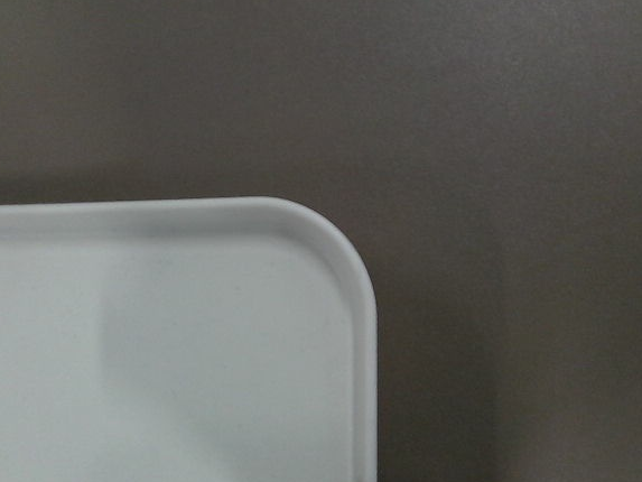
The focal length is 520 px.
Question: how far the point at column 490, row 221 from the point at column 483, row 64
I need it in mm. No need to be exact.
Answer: About 52 mm.

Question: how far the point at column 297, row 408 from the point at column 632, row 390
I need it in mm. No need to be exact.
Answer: About 108 mm.

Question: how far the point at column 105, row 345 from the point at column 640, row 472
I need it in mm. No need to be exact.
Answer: About 179 mm.

